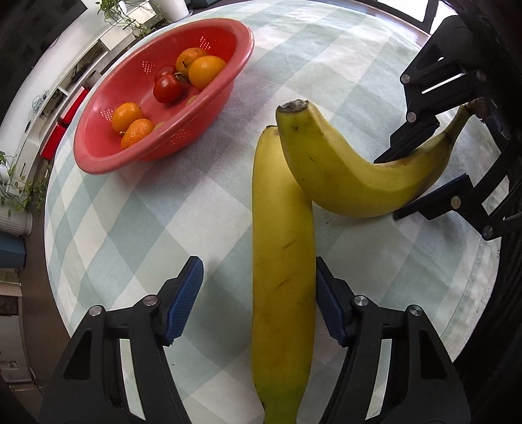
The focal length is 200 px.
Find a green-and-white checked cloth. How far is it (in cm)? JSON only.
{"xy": [124, 231], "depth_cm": 14.2}
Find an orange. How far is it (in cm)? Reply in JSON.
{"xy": [205, 68], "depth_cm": 13.2}
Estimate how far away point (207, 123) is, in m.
0.139
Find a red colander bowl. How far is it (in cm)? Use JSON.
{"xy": [95, 143], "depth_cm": 12.9}
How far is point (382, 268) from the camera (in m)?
0.101
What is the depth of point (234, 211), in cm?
12.9
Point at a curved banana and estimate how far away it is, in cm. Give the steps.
Location: (283, 245)
Edge pixels: (252, 275), (315, 275)
Size in pixels = 315 - 252 = 63 px
Real size ≈ 2.9 cm
Depth = focal length × real size / size in pixels = 200 × 2.9 / 63 = 9.2 cm
